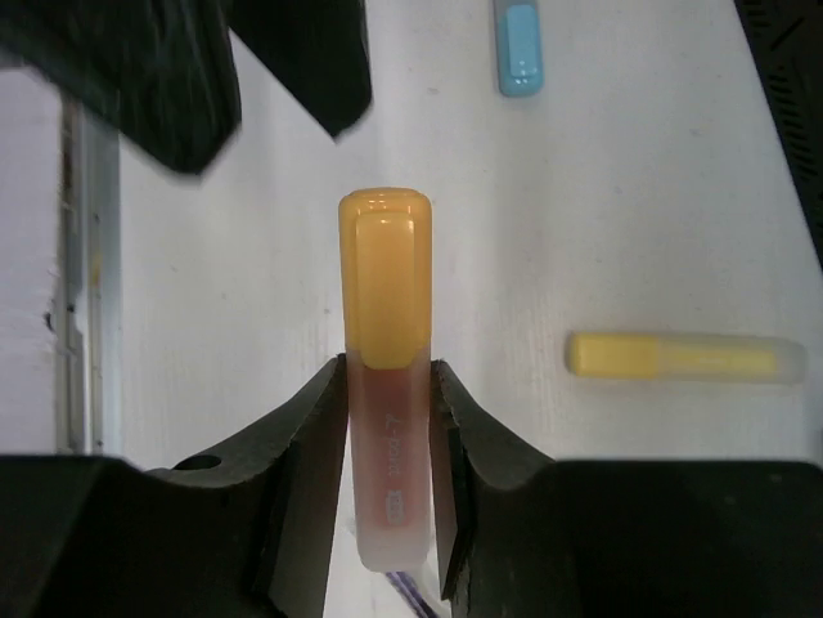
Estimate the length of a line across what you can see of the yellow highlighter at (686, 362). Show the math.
True size ≈ 2.4 cm
Opposite edges: (686, 379), (687, 334)
Apparent size = √((687 − 686)² + (379 − 334)²) = 45 px
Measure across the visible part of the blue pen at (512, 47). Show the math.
True size ≈ 2.4 cm
Opposite edges: (496, 49), (540, 46)
Apparent size = √((540 − 496)² + (49 − 46)²) = 44 px
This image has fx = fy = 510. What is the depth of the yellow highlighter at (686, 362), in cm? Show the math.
Distance = focal length × true size / apparent size = 510 × 2.4 / 45 = 27.2 cm
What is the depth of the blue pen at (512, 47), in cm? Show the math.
Distance = focal length × true size / apparent size = 510 × 2.4 / 44 = 27.8 cm
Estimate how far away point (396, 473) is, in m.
0.143
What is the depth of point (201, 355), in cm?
30.7
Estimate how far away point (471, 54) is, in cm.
29.5
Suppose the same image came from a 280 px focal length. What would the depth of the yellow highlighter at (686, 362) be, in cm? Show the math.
Distance = focal length × true size / apparent size = 280 × 2.4 / 45 = 14.9 cm
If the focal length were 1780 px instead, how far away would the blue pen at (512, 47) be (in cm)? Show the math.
Distance = focal length × true size / apparent size = 1780 × 2.4 / 44 = 97.1 cm
